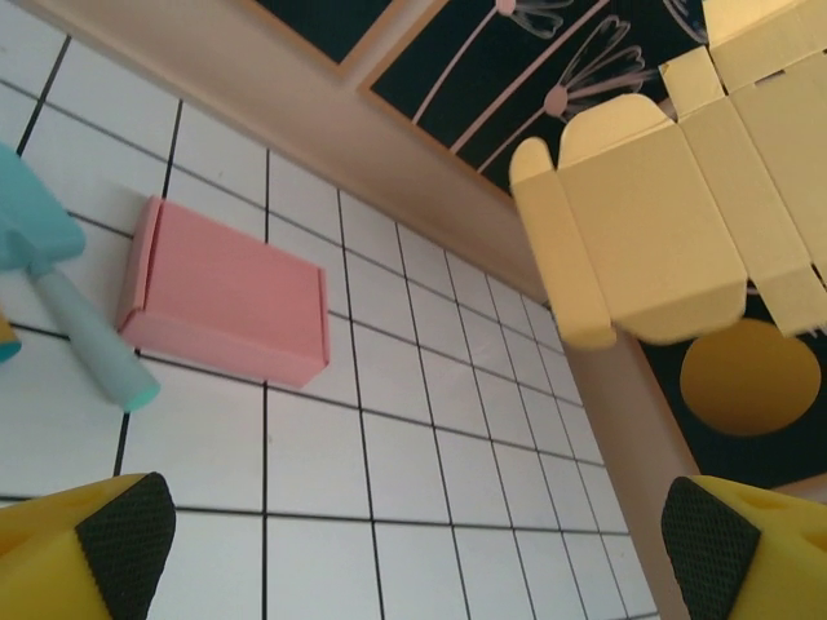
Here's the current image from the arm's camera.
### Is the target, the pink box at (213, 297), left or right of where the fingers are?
Left

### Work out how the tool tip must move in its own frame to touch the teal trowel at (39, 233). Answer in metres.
0.246 m left, 0.028 m down, 0.249 m forward

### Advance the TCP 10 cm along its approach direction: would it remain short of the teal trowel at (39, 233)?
Yes

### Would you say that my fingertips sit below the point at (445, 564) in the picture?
No

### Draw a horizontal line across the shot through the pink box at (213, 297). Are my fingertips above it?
No

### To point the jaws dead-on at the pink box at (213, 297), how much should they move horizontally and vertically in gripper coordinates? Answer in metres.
0.145 m left, 0.081 m down

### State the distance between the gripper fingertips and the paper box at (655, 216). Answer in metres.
0.380 m

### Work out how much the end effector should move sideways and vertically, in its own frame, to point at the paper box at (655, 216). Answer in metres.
0.190 m right, 0.038 m down

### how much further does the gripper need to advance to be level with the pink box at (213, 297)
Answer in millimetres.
264 mm

